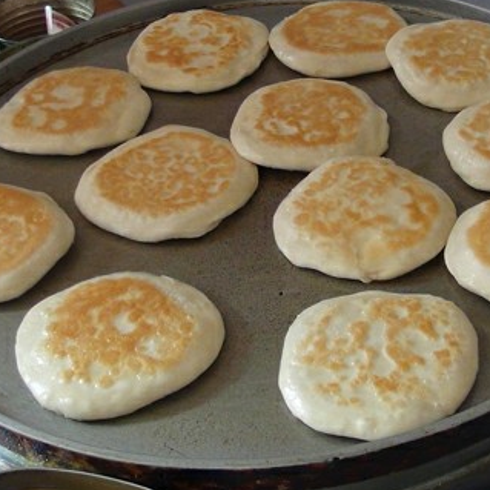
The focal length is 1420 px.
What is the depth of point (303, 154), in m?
0.942
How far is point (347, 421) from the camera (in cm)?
78.3
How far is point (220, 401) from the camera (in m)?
0.815
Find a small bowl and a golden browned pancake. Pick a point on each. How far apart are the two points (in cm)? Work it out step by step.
Small bowl: pixel (37, 13), depth ≈ 113.8 cm
Golden browned pancake: pixel (115, 344), depth ≈ 82.2 cm
Offset across the image ≈ 25.6 cm
Depth offset = 113.8 - 82.2 = 31.6 cm
Distance = √(offset across the image² + depth offset²) = √(25.6² + 31.6²) = 40.7 cm
